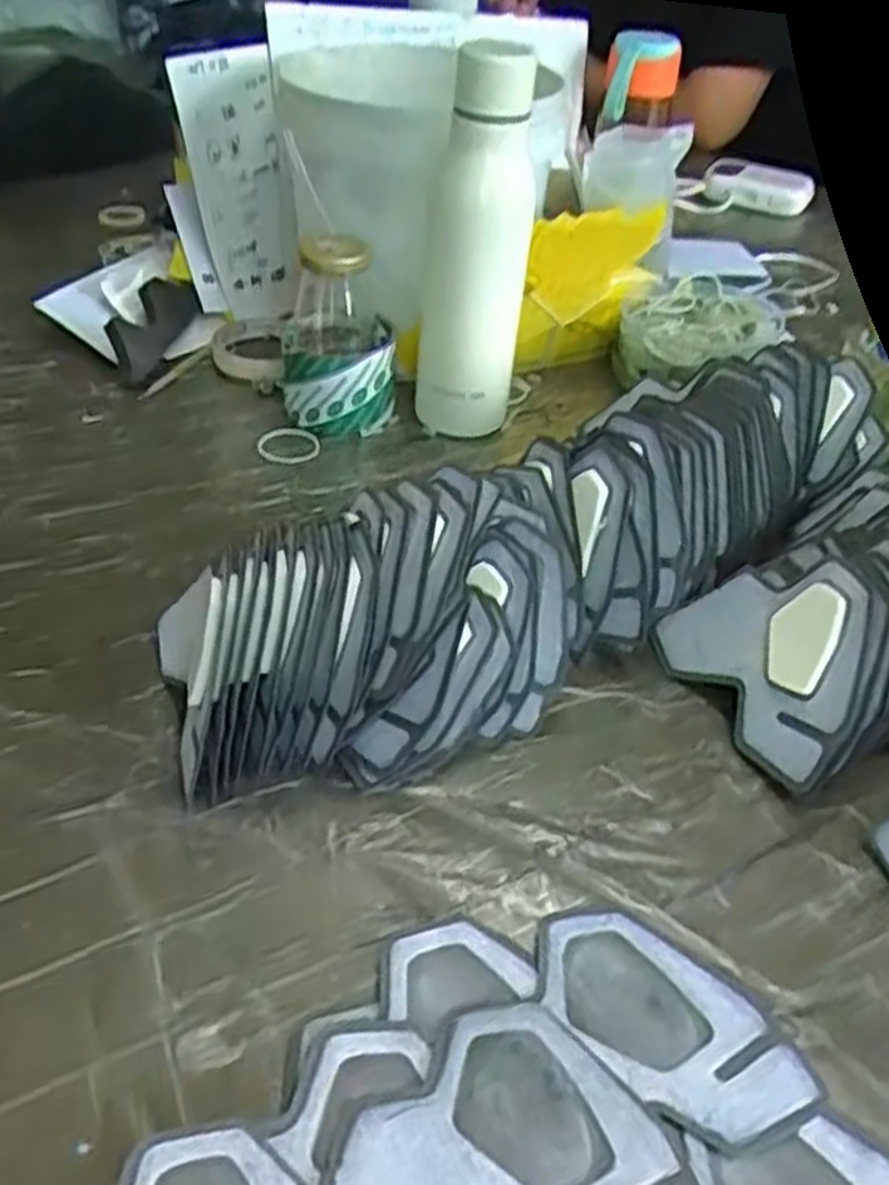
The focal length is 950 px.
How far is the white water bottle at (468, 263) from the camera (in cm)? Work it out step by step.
Endpoints: (508, 41), (451, 438)
Actual size ≈ 27.5 cm
Size in the image = sqrt((508 - 451)^2 + (438 - 41)^2) = 401 px
Depth = focal length * actual size / size in the image = 950 * 27.5 / 401 = 65.1 cm
